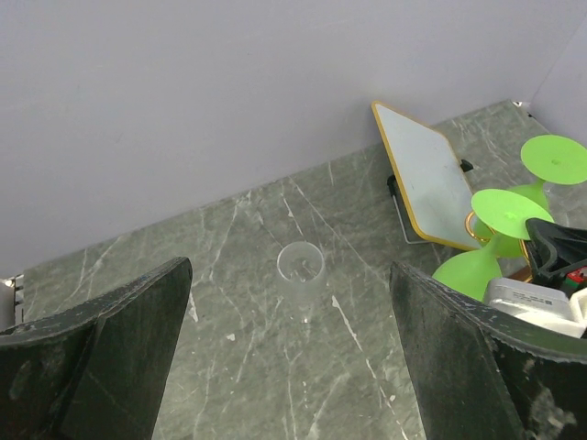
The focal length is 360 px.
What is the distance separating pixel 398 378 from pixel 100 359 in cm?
53.0

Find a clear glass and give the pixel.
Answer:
(300, 266)

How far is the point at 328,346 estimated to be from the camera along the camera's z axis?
0.558 m

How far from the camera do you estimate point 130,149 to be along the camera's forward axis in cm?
55.2

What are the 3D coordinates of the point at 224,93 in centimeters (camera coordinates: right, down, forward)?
(-10.3, -19.4, 53.9)

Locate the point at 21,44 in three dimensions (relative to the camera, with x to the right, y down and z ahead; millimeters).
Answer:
(-300, -197, 393)

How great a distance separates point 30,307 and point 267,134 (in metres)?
0.510

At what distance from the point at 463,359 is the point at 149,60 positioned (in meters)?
0.499

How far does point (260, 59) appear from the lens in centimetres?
51.7

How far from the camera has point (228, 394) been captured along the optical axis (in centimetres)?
52.8

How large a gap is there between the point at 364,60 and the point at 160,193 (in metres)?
0.423

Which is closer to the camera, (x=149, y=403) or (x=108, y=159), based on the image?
(x=149, y=403)

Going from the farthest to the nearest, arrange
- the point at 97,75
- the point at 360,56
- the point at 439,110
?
1. the point at 439,110
2. the point at 360,56
3. the point at 97,75

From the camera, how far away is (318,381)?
53.2cm

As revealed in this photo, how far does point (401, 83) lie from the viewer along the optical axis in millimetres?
664

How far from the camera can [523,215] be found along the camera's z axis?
0.338 m

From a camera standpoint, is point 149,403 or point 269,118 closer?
point 149,403

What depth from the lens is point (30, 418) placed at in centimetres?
6.3
